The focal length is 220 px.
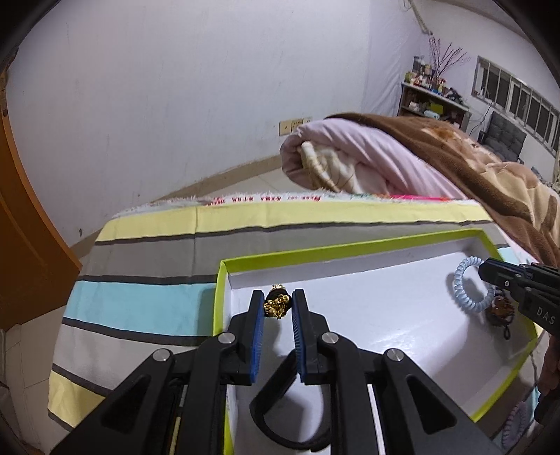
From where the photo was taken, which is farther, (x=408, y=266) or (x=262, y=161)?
(x=262, y=161)

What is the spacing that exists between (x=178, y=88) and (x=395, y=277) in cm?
101.6

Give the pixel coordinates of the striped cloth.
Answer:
(147, 294)

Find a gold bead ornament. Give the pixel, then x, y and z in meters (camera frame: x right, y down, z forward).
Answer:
(278,303), at (0.001, 0.039, 0.128)

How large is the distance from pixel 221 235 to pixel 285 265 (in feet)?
0.26

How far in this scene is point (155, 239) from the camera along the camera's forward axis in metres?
0.19

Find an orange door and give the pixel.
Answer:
(21,228)

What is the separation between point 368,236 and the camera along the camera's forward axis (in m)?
0.20

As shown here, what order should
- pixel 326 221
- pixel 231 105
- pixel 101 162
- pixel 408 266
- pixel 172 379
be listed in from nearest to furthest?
1. pixel 172 379
2. pixel 408 266
3. pixel 326 221
4. pixel 101 162
5. pixel 231 105

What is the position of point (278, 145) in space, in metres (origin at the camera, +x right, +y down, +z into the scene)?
(0.011, -0.576, 1.211)

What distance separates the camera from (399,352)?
0.06 meters

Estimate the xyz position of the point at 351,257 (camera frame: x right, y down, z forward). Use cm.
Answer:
(5.6, 1.3, 15.5)

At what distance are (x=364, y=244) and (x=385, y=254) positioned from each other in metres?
0.03

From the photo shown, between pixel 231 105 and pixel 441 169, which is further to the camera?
pixel 231 105

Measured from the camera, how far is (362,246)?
151 mm

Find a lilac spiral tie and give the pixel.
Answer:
(515, 427)

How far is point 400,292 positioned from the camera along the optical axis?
6.01 inches

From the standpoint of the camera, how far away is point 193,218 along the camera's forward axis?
21.2 centimetres

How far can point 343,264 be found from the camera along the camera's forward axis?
15.8 centimetres

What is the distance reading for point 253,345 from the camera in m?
0.07

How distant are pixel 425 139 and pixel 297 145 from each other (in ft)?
1.17
